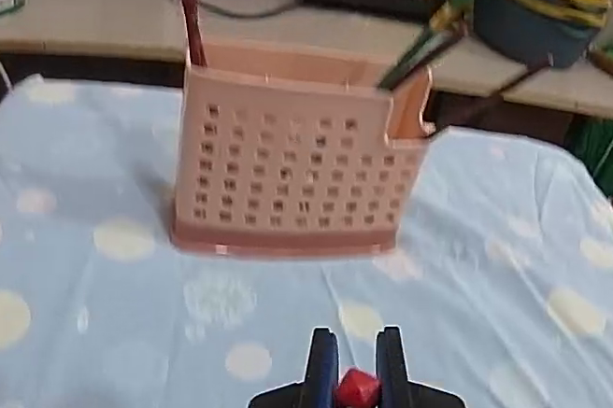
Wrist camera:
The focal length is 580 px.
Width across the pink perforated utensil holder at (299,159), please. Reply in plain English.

I'd say 0.177 metres.

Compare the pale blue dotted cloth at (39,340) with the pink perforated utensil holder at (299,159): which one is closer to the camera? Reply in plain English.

The pale blue dotted cloth is closest.

